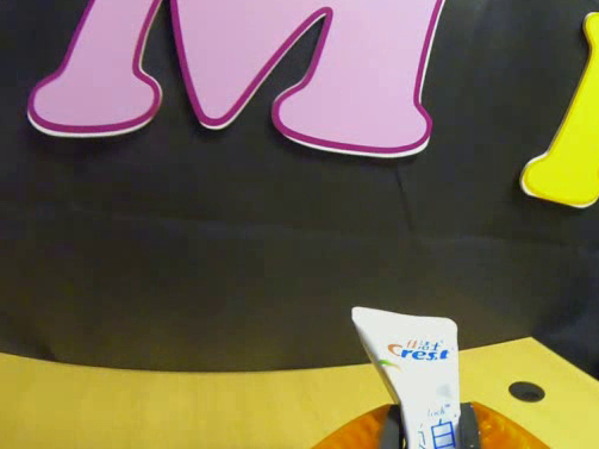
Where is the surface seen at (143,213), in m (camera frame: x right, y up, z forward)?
(-0.144, 0.012, 0.326)

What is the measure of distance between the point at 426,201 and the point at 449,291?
0.148 metres

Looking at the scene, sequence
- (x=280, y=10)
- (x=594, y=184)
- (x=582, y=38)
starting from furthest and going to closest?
1. (x=594, y=184)
2. (x=582, y=38)
3. (x=280, y=10)

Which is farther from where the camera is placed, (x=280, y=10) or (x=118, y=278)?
(x=118, y=278)

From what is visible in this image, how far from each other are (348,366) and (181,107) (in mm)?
394

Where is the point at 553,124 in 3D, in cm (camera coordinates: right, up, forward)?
(28.5, 14.2, 36.0)

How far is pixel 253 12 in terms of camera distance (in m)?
0.267

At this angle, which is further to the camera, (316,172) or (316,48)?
(316,172)

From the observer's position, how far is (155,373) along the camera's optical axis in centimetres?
43.2

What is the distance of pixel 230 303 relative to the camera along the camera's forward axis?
0.384 metres

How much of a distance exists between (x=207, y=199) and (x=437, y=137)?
8.91 inches

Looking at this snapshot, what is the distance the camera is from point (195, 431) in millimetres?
343

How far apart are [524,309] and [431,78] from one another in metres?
0.412

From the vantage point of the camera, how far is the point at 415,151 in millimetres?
349

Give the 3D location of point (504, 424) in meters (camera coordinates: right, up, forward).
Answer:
(0.061, -0.076, 0.096)

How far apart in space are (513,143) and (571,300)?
13.99 inches

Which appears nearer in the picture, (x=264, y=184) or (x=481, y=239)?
(x=264, y=184)

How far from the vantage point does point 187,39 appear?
0.267 metres

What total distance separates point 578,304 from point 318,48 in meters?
0.603

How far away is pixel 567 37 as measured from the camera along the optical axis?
0.311 meters

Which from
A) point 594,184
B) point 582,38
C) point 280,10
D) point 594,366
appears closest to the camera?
point 280,10

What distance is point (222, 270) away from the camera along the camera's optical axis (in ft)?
1.203

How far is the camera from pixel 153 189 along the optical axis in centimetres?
31.9
